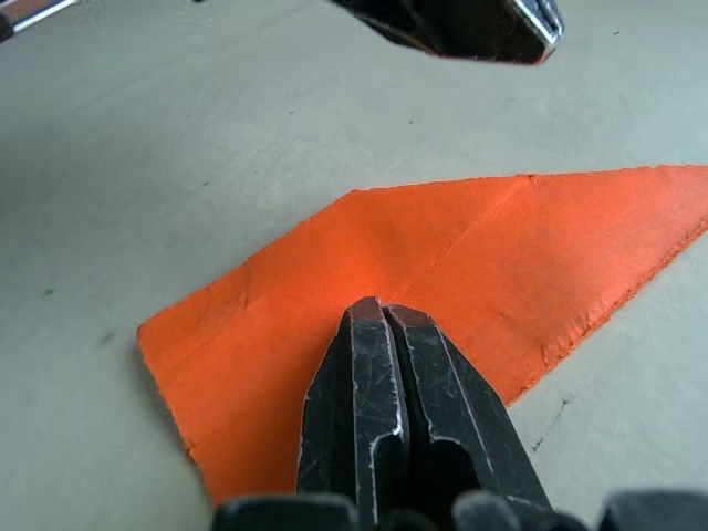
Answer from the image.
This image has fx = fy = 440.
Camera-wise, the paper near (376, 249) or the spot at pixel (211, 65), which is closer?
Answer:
The paper near (376, 249) is in front.
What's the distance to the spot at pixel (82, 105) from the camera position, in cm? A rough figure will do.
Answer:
About 23 centimetres from the camera.
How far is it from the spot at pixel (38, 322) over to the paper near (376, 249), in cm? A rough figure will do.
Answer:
Roughly 11 centimetres in a straight line.
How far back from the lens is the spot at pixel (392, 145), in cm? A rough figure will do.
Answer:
16 centimetres, roughly.
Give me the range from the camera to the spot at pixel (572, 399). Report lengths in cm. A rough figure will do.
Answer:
Somewhere near 9 centimetres.
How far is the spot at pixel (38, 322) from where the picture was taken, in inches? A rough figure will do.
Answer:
Somewhere near 5 inches.
